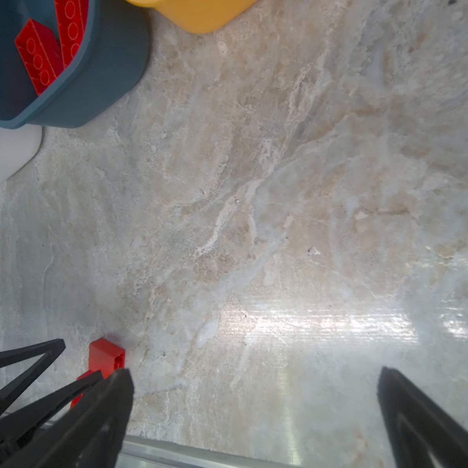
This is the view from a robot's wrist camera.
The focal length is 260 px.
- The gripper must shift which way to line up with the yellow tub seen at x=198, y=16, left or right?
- Relative to the gripper, the yellow tub seen at x=198, y=16 is on the left.
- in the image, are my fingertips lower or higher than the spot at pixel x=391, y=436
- The fingertips are higher in the image.
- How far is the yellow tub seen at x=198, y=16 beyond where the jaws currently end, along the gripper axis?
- Along where the gripper points, the separation between its tips and the yellow tub seen at x=198, y=16 is 6.5 inches.
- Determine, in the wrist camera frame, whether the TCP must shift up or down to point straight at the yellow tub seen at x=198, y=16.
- In the camera picture, the vertical way to aim at the yellow tub seen at x=198, y=16 is up.
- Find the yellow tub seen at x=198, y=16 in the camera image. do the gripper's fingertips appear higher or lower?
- The gripper's fingertips are lower in the camera image.
